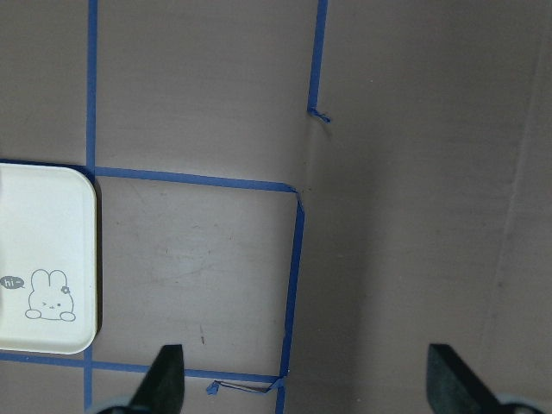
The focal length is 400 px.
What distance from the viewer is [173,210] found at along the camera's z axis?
456mm

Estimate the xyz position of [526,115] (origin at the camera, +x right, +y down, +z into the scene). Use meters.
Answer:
(0.273, -0.103, 0.439)

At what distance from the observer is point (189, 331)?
0.482 m

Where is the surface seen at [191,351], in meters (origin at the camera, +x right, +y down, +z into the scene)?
(-0.106, 0.174, 0.487)

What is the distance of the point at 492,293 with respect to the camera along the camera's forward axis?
0.475 meters

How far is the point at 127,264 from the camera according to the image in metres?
0.467

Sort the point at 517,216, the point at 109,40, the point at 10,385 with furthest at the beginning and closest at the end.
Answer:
1. the point at 10,385
2. the point at 517,216
3. the point at 109,40

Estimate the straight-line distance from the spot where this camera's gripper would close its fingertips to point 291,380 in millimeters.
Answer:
368

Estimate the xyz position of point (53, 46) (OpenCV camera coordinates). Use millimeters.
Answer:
(-239, -173, 425)

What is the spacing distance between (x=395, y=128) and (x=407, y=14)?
118 mm

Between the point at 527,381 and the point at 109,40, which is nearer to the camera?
the point at 109,40

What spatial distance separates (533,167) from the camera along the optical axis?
449 millimetres

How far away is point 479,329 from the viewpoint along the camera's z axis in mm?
483

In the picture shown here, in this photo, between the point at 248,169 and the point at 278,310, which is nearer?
the point at 248,169

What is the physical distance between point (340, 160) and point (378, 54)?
4.68 inches

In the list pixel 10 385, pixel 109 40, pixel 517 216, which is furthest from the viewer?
pixel 10 385

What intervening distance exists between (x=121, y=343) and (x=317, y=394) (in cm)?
24.9

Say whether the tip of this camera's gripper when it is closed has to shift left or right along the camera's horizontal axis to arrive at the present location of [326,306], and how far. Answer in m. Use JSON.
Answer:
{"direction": "right", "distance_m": 0.045}

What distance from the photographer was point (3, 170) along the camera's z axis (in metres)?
0.446

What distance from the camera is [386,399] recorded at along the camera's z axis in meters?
0.499

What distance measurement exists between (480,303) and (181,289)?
35.7 centimetres

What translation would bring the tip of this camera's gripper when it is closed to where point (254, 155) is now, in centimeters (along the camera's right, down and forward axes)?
(-3.9, -11.7, 28.6)

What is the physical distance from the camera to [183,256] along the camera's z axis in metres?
0.466

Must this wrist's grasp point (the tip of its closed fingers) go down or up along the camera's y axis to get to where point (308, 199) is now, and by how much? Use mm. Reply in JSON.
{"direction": "up", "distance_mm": 68}

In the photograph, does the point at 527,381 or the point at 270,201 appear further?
the point at 527,381

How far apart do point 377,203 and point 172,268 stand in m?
0.249
